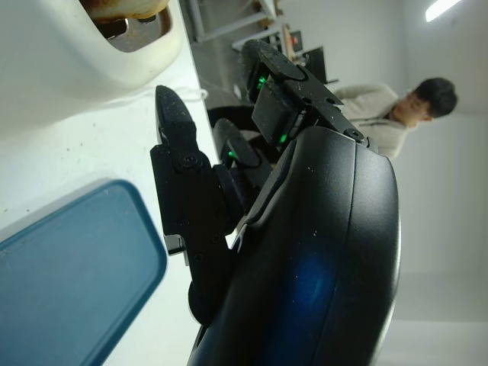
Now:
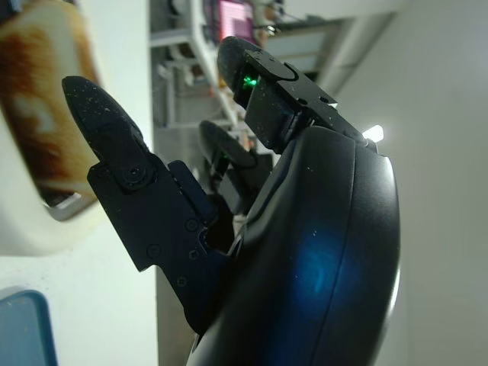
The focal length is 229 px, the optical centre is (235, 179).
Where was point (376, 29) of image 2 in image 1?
out of view
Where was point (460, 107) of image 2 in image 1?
out of view
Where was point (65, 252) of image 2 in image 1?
[140, 150]
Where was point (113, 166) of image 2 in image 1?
on the gripper
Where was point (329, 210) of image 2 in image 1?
on the gripper
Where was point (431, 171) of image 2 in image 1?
out of view
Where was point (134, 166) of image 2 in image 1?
on the gripper
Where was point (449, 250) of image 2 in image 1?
out of view
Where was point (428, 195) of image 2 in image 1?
out of view
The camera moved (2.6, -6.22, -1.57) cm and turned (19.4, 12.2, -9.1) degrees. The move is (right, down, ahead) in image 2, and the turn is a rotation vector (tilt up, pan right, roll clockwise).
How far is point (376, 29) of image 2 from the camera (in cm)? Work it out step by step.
Same point in image 1: out of view, so can't triangulate
Depth by eye: about 324.1 cm
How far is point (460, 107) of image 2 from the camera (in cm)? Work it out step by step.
Same point in image 1: out of view, so can't triangulate
Depth by eye: about 223.3 cm
